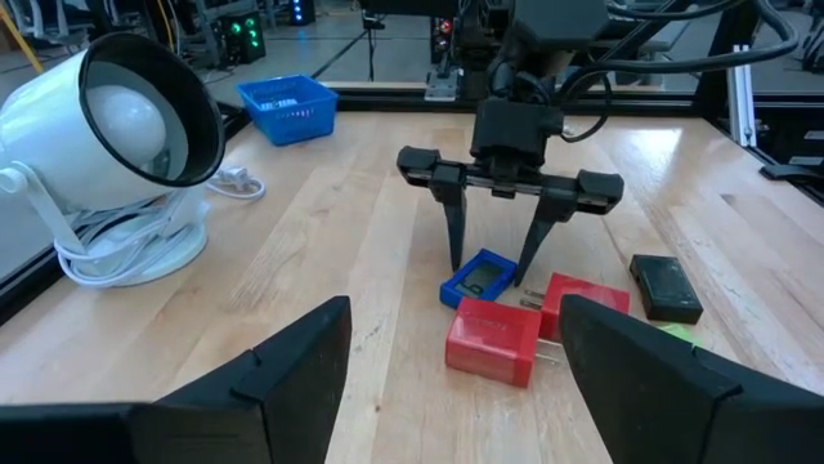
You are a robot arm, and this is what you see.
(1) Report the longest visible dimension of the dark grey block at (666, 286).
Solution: Approximately 5.8 cm
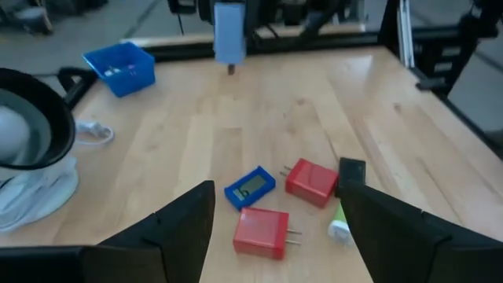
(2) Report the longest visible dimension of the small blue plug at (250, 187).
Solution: Approximately 6.5 cm
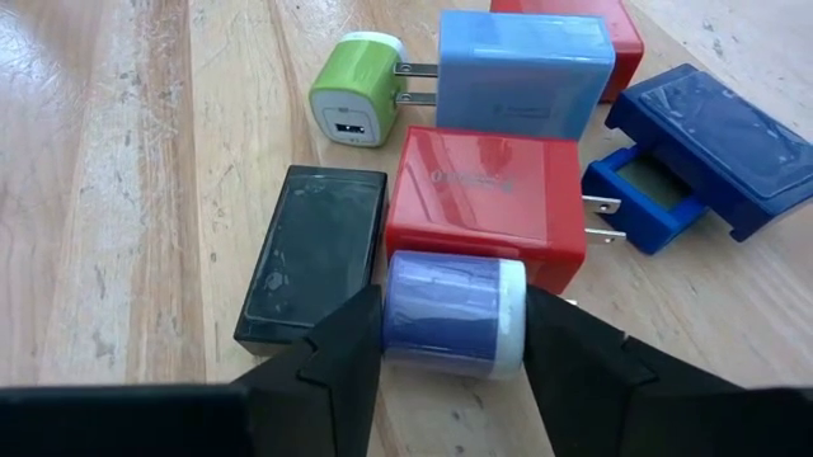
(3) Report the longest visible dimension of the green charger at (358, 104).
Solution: Approximately 4.4 cm
